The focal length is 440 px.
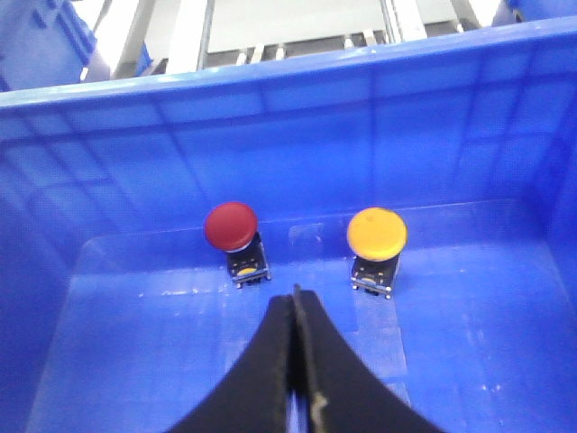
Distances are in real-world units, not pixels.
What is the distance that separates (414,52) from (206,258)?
0.776ft

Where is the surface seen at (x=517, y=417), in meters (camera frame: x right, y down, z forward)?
(0.149, 0.135, 0.287)

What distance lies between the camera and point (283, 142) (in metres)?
0.32

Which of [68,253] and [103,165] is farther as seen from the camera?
[68,253]

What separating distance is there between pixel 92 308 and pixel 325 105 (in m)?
0.26

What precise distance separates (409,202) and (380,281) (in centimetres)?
8.9

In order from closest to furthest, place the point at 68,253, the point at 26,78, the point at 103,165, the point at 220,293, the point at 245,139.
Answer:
the point at 245,139 < the point at 103,165 < the point at 220,293 < the point at 68,253 < the point at 26,78

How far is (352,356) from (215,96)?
0.23m

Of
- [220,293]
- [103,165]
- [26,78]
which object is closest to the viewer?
[103,165]

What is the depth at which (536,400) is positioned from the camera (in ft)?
0.95

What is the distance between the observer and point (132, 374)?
34.0 cm

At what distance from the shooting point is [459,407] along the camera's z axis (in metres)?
0.30

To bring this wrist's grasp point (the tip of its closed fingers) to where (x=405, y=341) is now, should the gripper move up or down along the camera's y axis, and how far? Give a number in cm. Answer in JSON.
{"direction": "down", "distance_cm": 6.7}

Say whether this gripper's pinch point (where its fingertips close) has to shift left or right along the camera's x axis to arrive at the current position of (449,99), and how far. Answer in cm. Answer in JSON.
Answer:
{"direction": "right", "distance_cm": 10.3}

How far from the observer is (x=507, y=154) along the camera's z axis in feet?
1.09

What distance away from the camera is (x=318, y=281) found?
1.190 ft

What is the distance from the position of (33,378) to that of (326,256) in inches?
9.60

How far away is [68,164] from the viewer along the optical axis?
335 millimetres

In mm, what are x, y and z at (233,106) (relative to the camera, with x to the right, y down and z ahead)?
(-34, -65, 290)

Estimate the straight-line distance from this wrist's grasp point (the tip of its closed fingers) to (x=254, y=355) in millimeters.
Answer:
35

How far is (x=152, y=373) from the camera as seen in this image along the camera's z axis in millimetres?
339

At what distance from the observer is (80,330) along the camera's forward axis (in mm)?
367

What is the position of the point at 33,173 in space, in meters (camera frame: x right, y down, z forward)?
(-0.192, -0.025, 0.342)

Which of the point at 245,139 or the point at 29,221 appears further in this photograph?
the point at 29,221

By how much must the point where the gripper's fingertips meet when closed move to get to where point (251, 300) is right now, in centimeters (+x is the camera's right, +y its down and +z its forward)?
(-3.1, 4.5, 24.6)

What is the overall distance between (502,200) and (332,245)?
14.8cm

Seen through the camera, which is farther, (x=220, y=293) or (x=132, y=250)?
(x=132, y=250)
